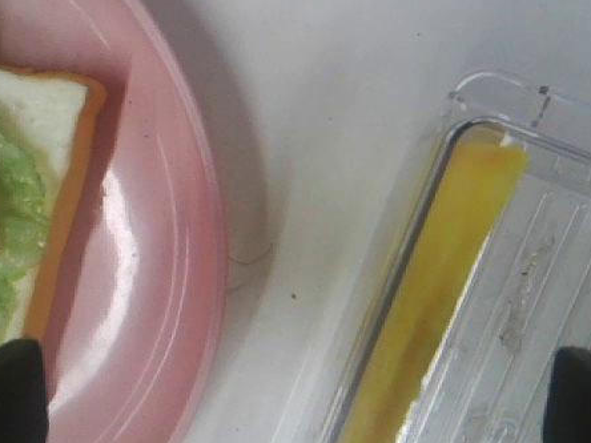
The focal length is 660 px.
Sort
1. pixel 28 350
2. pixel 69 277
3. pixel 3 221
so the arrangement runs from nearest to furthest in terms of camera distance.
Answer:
pixel 28 350 → pixel 3 221 → pixel 69 277

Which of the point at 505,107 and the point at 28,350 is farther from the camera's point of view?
the point at 505,107

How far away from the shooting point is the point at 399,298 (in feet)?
0.479

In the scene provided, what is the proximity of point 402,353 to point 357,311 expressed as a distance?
0.069m

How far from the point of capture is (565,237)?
8.05 inches

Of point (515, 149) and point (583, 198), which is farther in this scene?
point (583, 198)

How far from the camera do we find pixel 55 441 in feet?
0.654

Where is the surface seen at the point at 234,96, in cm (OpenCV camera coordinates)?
(-1.7, -3.6, 19.2)

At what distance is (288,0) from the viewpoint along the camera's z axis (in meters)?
0.189

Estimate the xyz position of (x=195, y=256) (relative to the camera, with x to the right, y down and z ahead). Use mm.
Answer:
(-28, 10, 183)

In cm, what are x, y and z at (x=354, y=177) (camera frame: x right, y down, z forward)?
(1.8, -1.3, 19.8)

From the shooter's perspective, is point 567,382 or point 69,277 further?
point 69,277

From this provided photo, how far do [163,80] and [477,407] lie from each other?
0.139 meters

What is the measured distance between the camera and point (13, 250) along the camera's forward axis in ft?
0.551

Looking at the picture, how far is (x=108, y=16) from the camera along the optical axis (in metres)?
0.172

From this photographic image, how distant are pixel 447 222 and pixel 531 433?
11.3 cm

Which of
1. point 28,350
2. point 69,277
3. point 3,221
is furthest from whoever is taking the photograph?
point 69,277

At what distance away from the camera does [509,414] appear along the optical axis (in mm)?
213

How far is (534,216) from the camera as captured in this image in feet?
0.666

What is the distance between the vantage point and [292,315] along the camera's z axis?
0.669ft

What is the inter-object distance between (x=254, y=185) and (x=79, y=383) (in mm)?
78

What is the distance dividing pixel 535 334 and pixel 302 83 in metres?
0.107

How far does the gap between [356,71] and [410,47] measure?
1.7 centimetres
